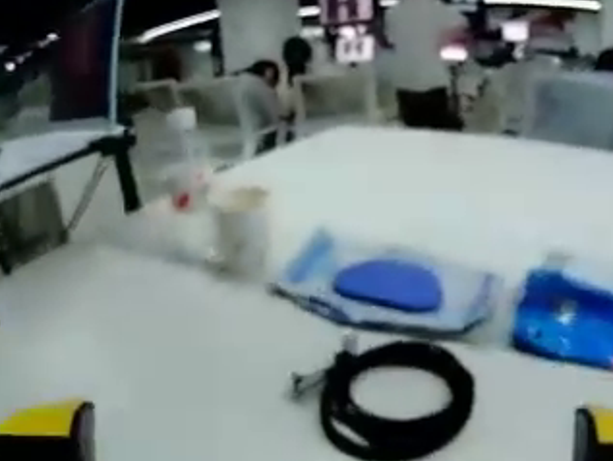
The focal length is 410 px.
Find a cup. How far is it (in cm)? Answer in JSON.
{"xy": [242, 208], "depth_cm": 41.7}
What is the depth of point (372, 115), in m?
2.365
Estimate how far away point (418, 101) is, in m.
2.755
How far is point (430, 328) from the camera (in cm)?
32.1
